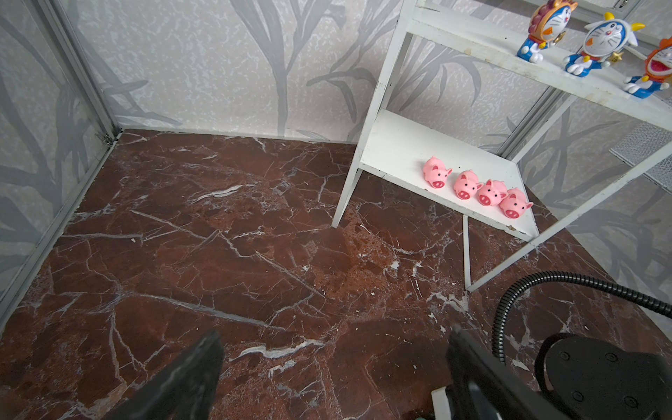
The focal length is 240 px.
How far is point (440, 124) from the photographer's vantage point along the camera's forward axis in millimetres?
763

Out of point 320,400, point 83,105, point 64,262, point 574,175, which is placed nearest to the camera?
point 320,400

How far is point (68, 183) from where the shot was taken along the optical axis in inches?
17.34

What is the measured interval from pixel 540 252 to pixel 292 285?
1.990 feet

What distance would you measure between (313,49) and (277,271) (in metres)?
0.463

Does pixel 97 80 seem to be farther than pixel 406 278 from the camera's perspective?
Yes

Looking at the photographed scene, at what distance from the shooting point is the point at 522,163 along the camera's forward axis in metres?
0.844

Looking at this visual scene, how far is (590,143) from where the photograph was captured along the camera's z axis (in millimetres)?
671

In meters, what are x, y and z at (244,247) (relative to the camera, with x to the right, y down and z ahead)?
(-0.158, 0.064, 0.414)

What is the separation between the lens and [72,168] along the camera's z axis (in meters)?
0.463

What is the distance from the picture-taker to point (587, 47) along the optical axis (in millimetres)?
227

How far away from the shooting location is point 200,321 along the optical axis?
0.330 meters

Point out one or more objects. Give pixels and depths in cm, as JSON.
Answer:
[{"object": "white shelf", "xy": [396, 145], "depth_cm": 41.4}]

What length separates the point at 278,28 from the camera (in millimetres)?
496

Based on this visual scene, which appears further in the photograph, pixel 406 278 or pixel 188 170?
pixel 188 170

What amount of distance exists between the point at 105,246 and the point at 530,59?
1.949 feet

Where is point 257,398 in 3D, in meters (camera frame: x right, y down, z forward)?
(-0.097, 0.220, 0.292)

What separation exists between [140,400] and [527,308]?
60.5 cm
